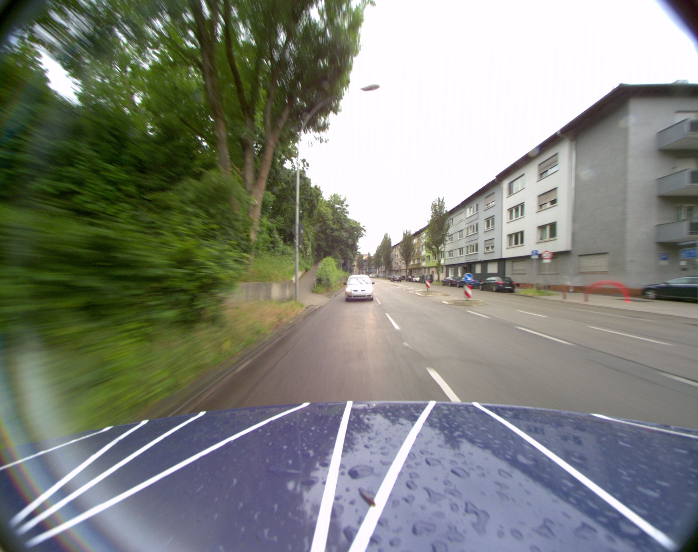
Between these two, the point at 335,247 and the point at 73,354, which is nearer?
the point at 73,354

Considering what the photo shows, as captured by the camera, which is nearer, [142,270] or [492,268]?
[142,270]

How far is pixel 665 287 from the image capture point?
13.7m

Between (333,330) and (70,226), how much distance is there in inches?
418

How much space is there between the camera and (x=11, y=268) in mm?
2405

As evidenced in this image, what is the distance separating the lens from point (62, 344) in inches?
106

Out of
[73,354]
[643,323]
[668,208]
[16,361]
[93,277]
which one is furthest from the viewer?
[668,208]

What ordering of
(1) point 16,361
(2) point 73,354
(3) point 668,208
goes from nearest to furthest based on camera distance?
1. (1) point 16,361
2. (2) point 73,354
3. (3) point 668,208

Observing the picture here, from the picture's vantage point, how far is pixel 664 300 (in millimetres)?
13939

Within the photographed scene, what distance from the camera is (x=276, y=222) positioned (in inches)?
862

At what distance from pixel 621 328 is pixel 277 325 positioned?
9.76 m

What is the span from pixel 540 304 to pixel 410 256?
171ft

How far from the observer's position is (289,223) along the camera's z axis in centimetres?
2947

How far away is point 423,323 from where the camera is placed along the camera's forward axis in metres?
8.05

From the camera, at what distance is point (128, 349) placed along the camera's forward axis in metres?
3.40

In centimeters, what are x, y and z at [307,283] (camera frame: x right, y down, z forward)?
(-389, 41, 2201)

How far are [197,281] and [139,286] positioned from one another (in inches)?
43.3

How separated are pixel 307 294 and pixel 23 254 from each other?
14.9 meters

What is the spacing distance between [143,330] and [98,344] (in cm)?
50

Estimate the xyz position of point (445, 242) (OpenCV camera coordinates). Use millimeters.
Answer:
(16227, -6115, 41889)

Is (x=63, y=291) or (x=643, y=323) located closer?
(x=63, y=291)

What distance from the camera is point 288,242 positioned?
2849cm

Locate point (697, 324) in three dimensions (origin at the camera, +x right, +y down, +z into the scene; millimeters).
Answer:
(11348, 1504, 8014)
